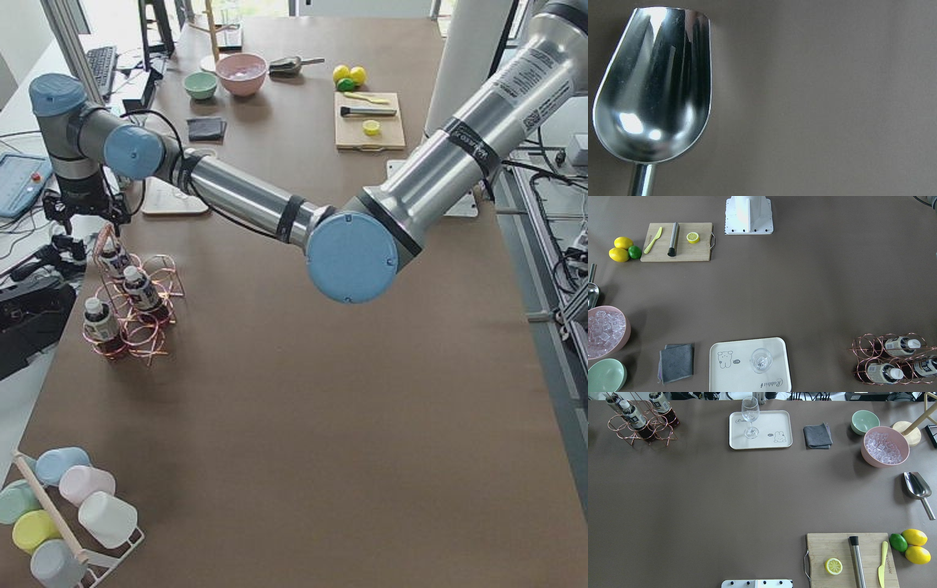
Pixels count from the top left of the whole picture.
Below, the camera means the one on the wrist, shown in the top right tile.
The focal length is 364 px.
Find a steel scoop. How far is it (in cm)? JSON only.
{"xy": [653, 83], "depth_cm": 32.9}
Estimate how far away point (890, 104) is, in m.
0.355
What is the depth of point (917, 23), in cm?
35.8
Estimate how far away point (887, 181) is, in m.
0.354
